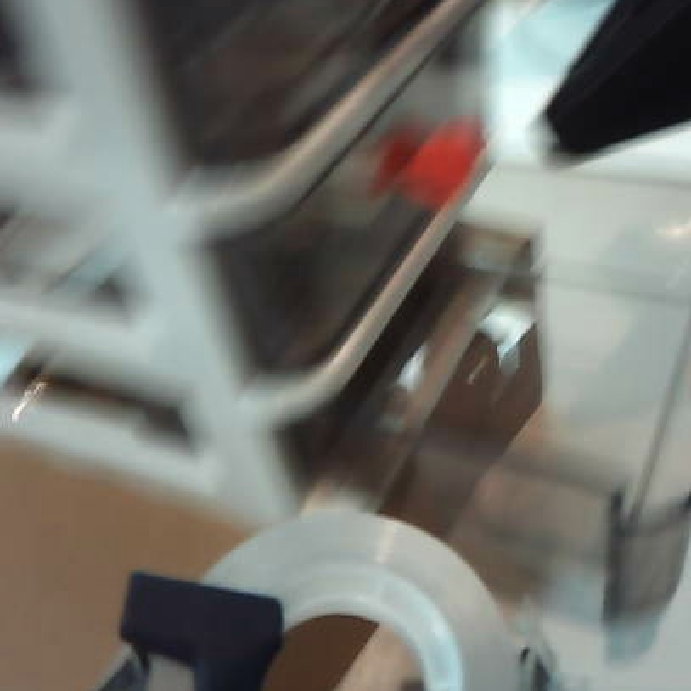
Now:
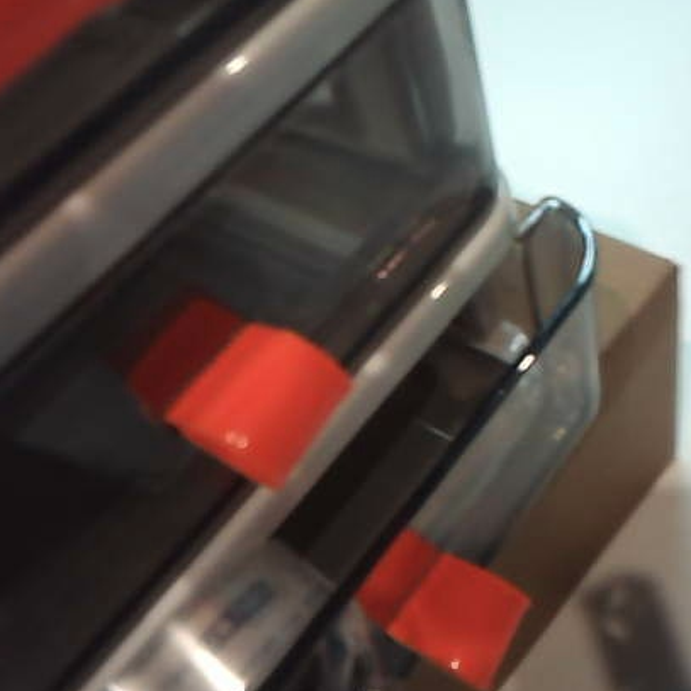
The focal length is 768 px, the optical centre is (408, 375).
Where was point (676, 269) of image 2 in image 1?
[543, 232]
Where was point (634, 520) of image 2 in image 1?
[527, 428]
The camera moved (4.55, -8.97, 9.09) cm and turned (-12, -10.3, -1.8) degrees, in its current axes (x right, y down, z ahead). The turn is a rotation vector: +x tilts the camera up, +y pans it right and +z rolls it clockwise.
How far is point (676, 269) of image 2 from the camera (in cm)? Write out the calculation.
In image 1: (543, 232)
Lens distortion: small
Corrected for the turn = (543, 232) rotated by (12, 10.3, 1.8) degrees = (714, 50)
Parallax in y = 50 − 269 = -219 px
Pixels from centre = 50 − 375 = -325 px
Depth = (focal length × move down − pixels from centre × move ahead) / parallax = (768 × (-8.97) − (-325) × 9.09) / (-219) = (-6888.96 − (-2954.25)) / (-219) = -3934.71 / (-219) = 18.0 cm
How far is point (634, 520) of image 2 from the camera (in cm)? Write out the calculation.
In image 1: (527, 428)
Lens distortion: small
Corrected for the turn = (527, 428) rotated by (12, 10.3, 1.8) degrees = (677, 271)
Parallax in y = 271 − 520 = -249 px
Pixels from centre = 271 − 375 = -104 px
Depth = (focal length × move down − pixels from centre × move ahead) / parallax = (768 × (-8.97) − (-104) × 9.09) / (-249) = (-6888.96 − (-945.36)) / (-249) = -5943.6 / (-249) = 23.9 cm
